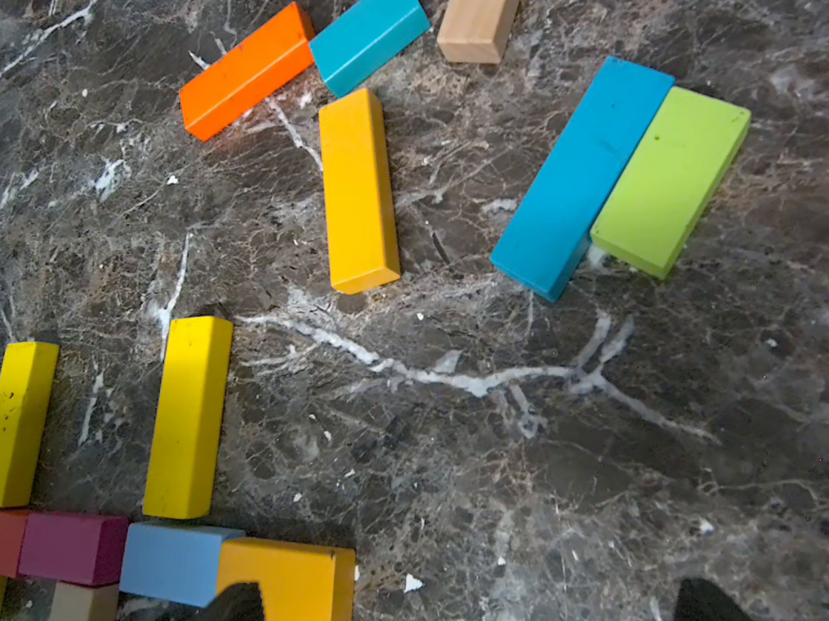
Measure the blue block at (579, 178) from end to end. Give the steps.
Physical span ~ 9.2 cm
Edges: (521, 283), (643, 67)
Span in pixels = sqrt((643 - 521)**2 + (283 - 67)**2) = 248 px
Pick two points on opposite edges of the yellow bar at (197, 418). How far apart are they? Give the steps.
Physical span ~ 3.3 cm
Edges: (157, 413), (220, 422)
Span in pixels = sqrt((220 - 157)**2 + (422 - 413)**2) = 64 px
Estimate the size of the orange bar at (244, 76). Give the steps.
Physical span ~ 9.2 cm
Edges: (184, 123), (311, 26)
Span in pixels = sqrt((311 - 184)**2 + (123 - 26)**2) = 160 px
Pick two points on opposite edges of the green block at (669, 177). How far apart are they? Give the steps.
Physical span ~ 3.1 cm
Edges: (632, 156), (708, 199)
Span in pixels = sqrt((708 - 632)**2 + (199 - 156)**2) = 87 px
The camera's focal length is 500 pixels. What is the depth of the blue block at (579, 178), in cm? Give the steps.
Distance from the camera = focal length * physical span / span in pixels = 500 * 9.2 / 248 = 18.5 cm
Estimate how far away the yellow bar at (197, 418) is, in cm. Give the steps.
Distance from the camera = focal length * physical span / span in pixels = 500 * 3.3 / 64 = 25.8 cm
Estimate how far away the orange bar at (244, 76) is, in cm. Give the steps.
Distance from the camera = focal length * physical span / span in pixels = 500 * 9.2 / 160 = 28.8 cm
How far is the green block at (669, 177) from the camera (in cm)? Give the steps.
Distance from the camera = focal length * physical span / span in pixels = 500 * 3.1 / 87 = 17.8 cm
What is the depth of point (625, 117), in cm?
19.3
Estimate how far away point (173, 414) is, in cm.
24.7
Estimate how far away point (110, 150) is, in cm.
33.8
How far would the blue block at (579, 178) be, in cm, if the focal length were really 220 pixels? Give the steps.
Distance from the camera = focal length * physical span / span in pixels = 220 * 9.2 / 248 = 8.2 cm
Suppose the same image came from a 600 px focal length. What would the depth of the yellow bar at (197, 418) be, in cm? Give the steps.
Distance from the camera = focal length * physical span / span in pixels = 600 * 3.3 / 64 = 30.9 cm
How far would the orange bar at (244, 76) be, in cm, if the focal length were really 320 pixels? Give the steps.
Distance from the camera = focal length * physical span / span in pixels = 320 * 9.2 / 160 = 18.4 cm
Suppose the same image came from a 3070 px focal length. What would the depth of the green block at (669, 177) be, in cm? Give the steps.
Distance from the camera = focal length * physical span / span in pixels = 3070 * 3.1 / 87 = 109.4 cm
